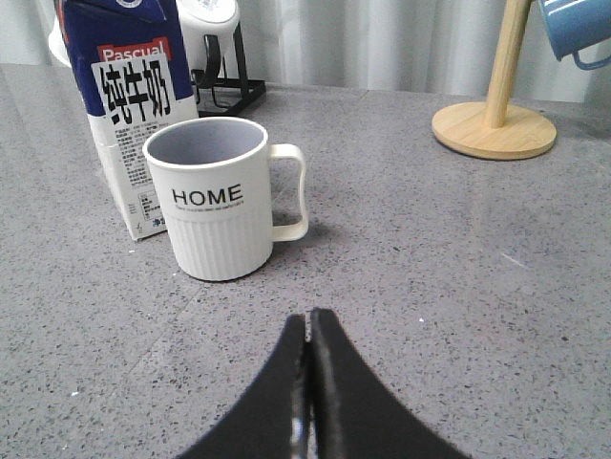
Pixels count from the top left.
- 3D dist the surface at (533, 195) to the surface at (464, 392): 9.0 in.
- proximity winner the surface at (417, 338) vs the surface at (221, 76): The surface at (417, 338).
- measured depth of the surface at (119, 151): 13.8 in.
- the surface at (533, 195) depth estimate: 16.4 in.
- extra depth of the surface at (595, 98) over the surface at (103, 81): 11.5 in.
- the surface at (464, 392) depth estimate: 10.1 in.
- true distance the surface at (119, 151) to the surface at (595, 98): 23.2 in.
